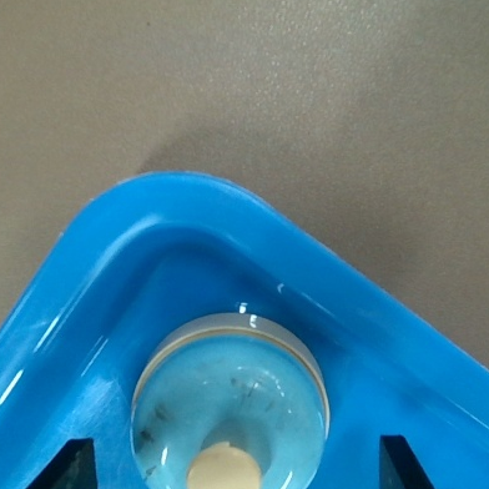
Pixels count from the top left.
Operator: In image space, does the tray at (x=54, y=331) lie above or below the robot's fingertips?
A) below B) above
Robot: B
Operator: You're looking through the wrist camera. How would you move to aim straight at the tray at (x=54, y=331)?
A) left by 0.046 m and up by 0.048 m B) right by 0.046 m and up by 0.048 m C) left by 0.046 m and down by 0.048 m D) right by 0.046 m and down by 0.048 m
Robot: A
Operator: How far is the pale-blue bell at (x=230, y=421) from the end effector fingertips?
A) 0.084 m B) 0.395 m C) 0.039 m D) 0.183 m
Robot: C
